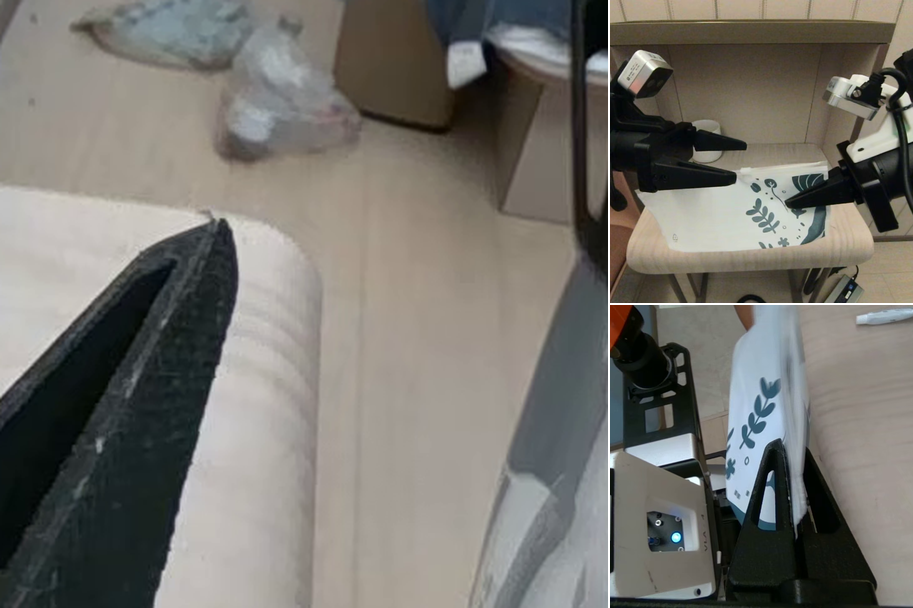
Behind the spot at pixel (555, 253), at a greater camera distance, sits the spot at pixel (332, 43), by 0.30 metres.
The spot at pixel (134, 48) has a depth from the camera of 1.85 metres.
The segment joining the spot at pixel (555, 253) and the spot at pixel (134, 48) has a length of 0.76 metres.
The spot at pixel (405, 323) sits 1.51 metres from the camera.
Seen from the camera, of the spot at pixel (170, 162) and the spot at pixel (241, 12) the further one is the spot at pixel (241, 12).
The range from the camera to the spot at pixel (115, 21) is 1.89 metres.
